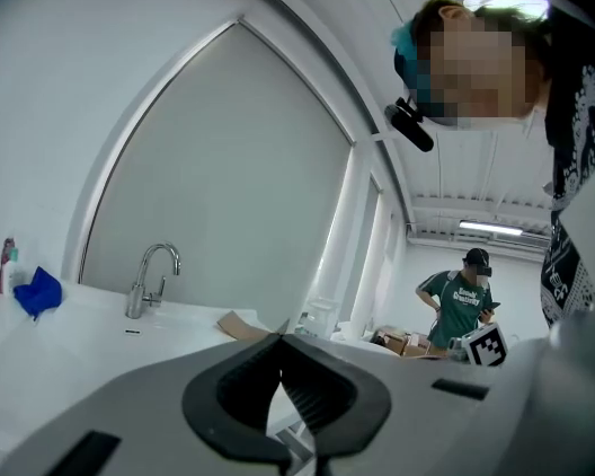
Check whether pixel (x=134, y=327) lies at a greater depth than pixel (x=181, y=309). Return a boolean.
False
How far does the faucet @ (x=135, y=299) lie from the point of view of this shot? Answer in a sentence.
In camera coordinates, the faucet @ (x=135, y=299) has a depth of 35.0 centimetres.
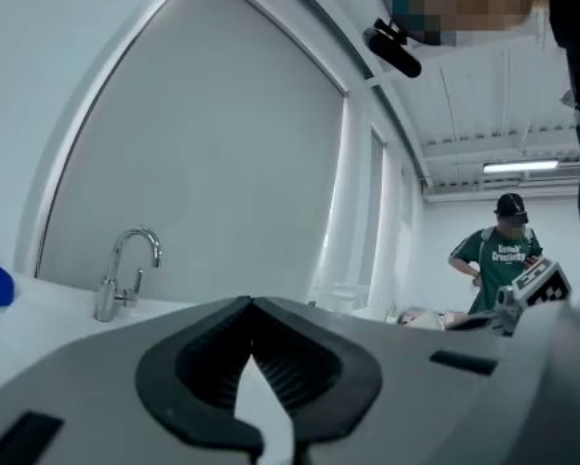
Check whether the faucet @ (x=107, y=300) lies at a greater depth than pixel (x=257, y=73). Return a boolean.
False
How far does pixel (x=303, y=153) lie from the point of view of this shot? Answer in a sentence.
In camera coordinates, pixel (x=303, y=153) has a depth of 125.3 centimetres.
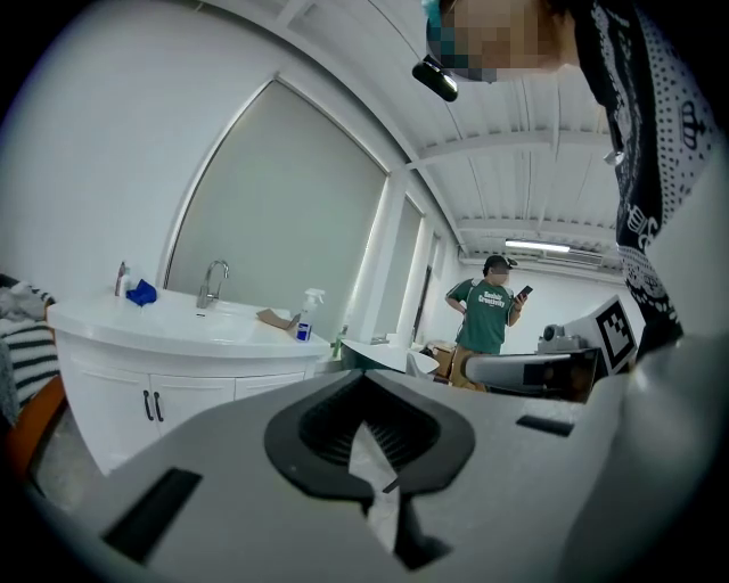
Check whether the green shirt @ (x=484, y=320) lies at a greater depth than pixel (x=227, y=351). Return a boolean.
True
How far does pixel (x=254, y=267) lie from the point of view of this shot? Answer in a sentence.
In camera coordinates, pixel (x=254, y=267) has a depth of 105.9 centimetres.
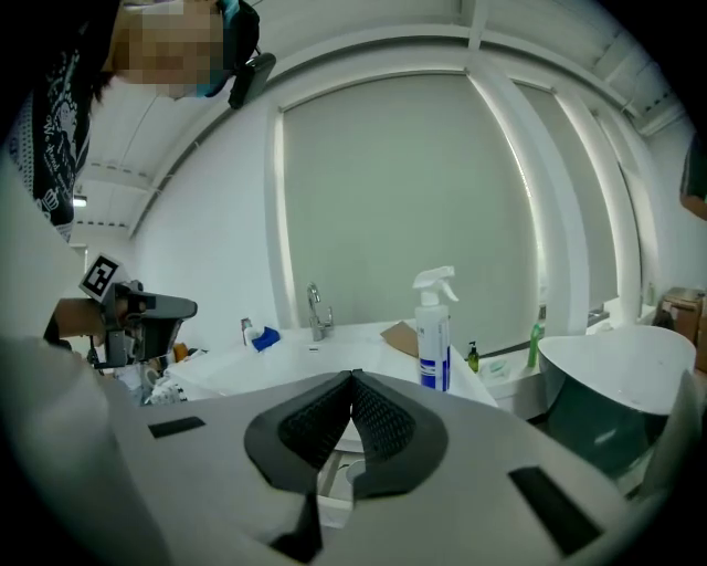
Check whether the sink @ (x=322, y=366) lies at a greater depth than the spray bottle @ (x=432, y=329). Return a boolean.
True
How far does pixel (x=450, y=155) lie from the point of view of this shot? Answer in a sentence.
In camera coordinates, pixel (x=450, y=155) has a depth of 73.5 centimetres.
